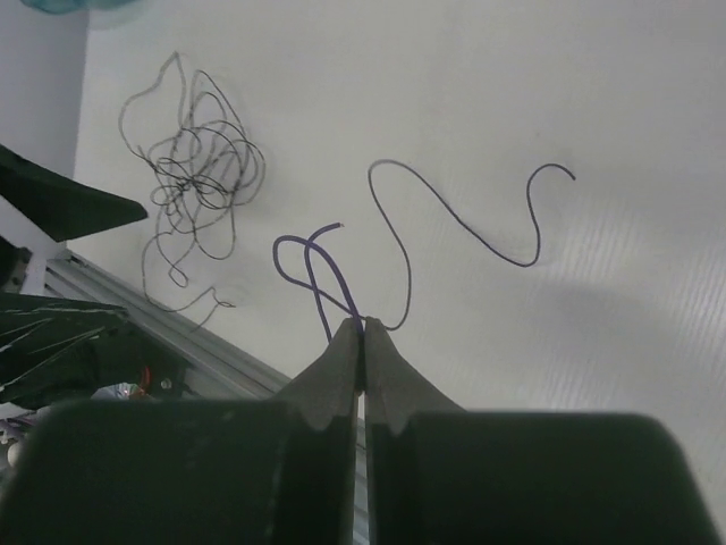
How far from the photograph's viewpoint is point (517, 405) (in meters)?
0.324

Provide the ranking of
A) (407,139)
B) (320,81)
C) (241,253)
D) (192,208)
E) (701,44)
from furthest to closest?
(192,208) → (241,253) → (320,81) → (407,139) → (701,44)

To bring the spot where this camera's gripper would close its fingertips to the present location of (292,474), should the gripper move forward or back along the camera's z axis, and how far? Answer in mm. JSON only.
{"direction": "back", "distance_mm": 116}

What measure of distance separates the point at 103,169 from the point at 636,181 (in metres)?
0.649

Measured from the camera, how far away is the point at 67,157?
2.369ft

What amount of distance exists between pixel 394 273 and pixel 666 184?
20.1 centimetres

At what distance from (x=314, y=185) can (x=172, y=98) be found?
0.252m

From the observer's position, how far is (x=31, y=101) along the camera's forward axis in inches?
26.44

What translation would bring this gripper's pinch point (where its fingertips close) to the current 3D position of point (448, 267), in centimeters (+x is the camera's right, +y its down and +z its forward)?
(6.7, -2.3, 20.0)

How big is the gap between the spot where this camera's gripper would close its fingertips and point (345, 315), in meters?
0.256

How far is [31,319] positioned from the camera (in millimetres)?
237

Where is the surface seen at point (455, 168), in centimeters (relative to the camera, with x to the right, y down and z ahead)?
(7.0, -8.2, 34.4)

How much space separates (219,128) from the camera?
48.6cm

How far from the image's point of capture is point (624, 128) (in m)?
0.284

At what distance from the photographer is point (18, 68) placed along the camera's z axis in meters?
0.651

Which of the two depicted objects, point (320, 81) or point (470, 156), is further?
point (320, 81)

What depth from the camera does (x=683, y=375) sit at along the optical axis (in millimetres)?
272

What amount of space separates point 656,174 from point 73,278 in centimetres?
77.9

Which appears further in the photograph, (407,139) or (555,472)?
(407,139)

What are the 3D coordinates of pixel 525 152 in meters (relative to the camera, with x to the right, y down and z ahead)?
(0.115, -0.087, 0.316)

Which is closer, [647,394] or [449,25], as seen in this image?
[647,394]

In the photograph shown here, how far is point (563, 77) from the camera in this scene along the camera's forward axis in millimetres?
302

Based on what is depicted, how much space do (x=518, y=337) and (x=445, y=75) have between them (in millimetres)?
211

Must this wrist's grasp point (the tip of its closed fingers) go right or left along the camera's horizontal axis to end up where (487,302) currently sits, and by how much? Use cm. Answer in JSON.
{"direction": "right", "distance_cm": 9.4}

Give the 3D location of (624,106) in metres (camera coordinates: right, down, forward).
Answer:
(0.168, -0.108, 0.283)

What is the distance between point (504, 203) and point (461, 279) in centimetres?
6.6

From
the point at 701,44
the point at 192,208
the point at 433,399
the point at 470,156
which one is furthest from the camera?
the point at 192,208
